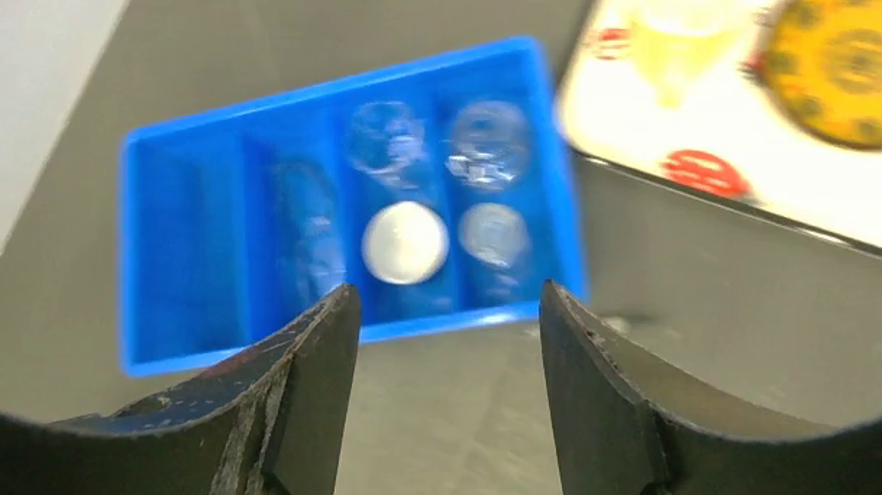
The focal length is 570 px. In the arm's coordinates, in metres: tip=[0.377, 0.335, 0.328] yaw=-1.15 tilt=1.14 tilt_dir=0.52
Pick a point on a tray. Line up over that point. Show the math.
Tray: at (790, 180)
Where the gripper would land: (537, 345)
Offset right in the image ≈ 0.195 m
Offset up in the image ≈ 0.120 m
Image right, in the arm's axes = (cos(yaw), sin(yaw)) = (cos(-1.15), sin(-1.15)) = (0.408, -0.913)
Image up, in the arm's axes = (-sin(yaw), cos(yaw)) = (0.913, 0.408)
Move = offset right × image right + offset up × image up = 0.195 × (0.408, -0.913) + 0.120 × (0.913, 0.408) = (0.189, -0.129) m
Target = tip + move = (0.377, 0.335) + (0.189, -0.129) = (0.566, 0.206) m
Length of the move = √(0.189² + (-0.129)²) = 0.229 m
Lined up to begin with (within 0.02 m)? 0.229 ≥ 0.02, so no
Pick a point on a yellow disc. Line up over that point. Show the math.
Yellow disc: at (855, 55)
Where the gripper would land: (537, 345)
Offset right in the image ≈ 0.253 m
Offset up in the image ≈ 0.215 m
Image right, in the arm's axes = (cos(yaw), sin(yaw)) = (cos(-1.15), sin(-1.15)) = (0.408, -0.913)
Image up, in the arm's axes = (-sin(yaw), cos(yaw)) = (0.913, 0.408)
Move = offset right × image right + offset up × image up = 0.253 × (0.408, -0.913) + 0.215 × (0.913, 0.408) = (0.300, -0.143) m
Target = tip + move = (0.377, 0.335) + (0.300, -0.143) = (0.677, 0.192) m
Length of the move = √(0.300² + (-0.143)²) = 0.332 m
Lined up to begin with (within 0.02 m)? 0.332 ≥ 0.02, so no
